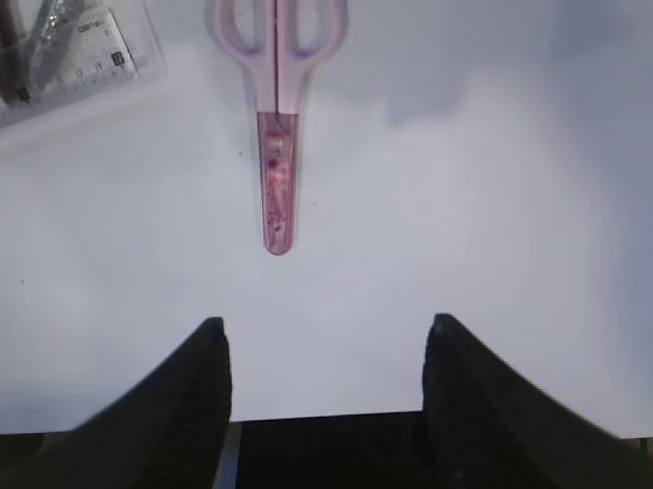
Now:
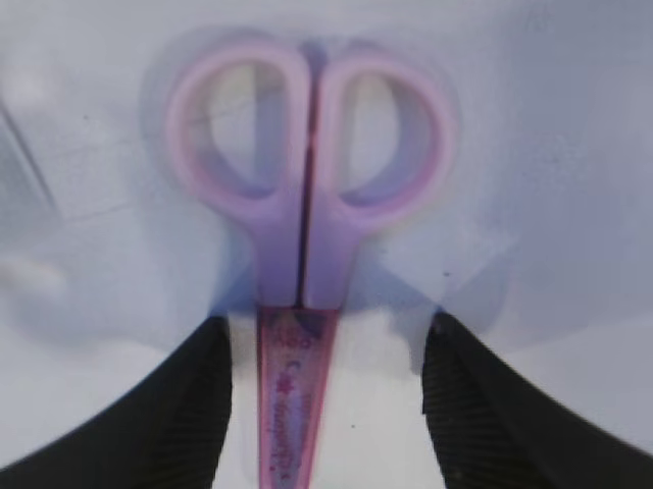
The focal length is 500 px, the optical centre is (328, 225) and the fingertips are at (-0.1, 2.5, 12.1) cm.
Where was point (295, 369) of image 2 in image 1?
[277, 153]
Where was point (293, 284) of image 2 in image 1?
[273, 99]
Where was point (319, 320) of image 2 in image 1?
[287, 121]
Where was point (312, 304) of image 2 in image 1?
[283, 110]
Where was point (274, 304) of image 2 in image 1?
[264, 110]
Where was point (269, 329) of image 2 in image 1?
[263, 126]
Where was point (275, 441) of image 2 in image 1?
[270, 202]
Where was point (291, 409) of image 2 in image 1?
[277, 179]
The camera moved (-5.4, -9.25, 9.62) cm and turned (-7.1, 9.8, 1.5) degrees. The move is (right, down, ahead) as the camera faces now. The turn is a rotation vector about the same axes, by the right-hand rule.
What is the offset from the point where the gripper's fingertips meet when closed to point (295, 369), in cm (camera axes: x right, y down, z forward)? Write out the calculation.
In image 1: (277, 153)
Lens distortion: small
Corrected for the turn = (277, 153) rotated by (7.1, -9.8, -1.5) degrees = (183, 87)
Shift in y = 87 − 369 = -282 px
Pixels from centre = 87 − 225 = -138 px
Depth = (focal length × move down − pixels from centre × move ahead) ÷ shift = (500 × (-9.25) − (-138) × 9.62) ÷ (-282) = (-4625 − (-1327.56)) ÷ (-282) = -3297.44 ÷ (-282) = 11.7 cm
Right of the camera = (x − centre x) × depth ÷ focal length = (295 − 328) × 11.7 ÷ 500 = -0.8 cm
Down from the camera = (y − centre y) × depth ÷ focal length = (369 − 225) × 11.7 ÷ 500 = 3.4 cm
From the fingertips = (right, down, depth) − fingertips = (-0.8, 3.4, 11.7) − (-0.1, 2.5, 12.1) = (-0.7, 0.9, -0.4) cm
Would the fingertips close on that exact spot? yes
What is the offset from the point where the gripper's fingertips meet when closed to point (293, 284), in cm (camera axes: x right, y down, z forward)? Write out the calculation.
In image 1: (273, 99)
Lens distortion: small
Corrected for the turn = (273, 99) rotated by (7.1, -9.8, -1.5) degrees = (175, 27)
Shift in y = 27 − 284 = -257 px
Pixels from centre = 27 − 225 = -198 px
Depth = (focal length × move down − pixels from centre × move ahead) ÷ shift = (500 × (-9.25) − (-198) × 9.62) ÷ (-257) = (-4625 − (-1904.76)) ÷ (-257) = -2720.24 ÷ (-257) = 10.6 cm
Right of the camera = (x − centre x) × depth ÷ focal length = (293 − 328) × 10.6 ÷ 500 = -0.7 cm
Down from the camera = (y − centre y) × depth ÷ focal length = (284 − 225) × 10.6 ÷ 500 = 1.3 cm
From the fingertips = (right, down, depth) − fingertips = (-0.7, 1.3, 10.6) − (-0.1, 2.5, 12.1) = (-0.6, -1.2, -1.5) cm
Would the fingertips close on that exact spot? maybe
